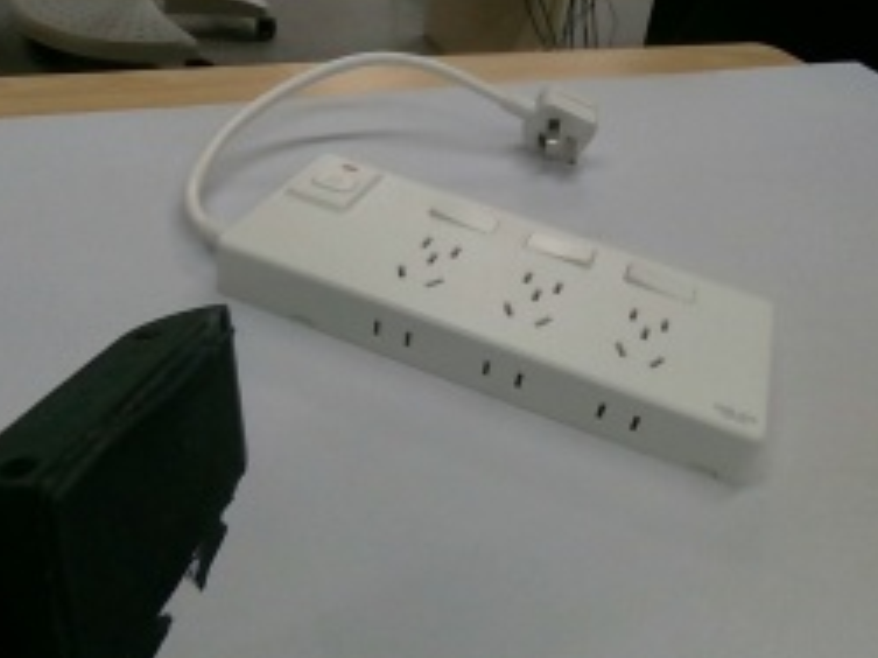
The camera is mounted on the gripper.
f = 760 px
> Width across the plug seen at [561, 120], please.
Around 3.5 cm across.
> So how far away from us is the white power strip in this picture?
Somewhere near 28.2 cm.
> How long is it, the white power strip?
Estimated 21.0 cm.
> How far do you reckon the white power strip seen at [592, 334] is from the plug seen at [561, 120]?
Around 17.3 cm, point to point.
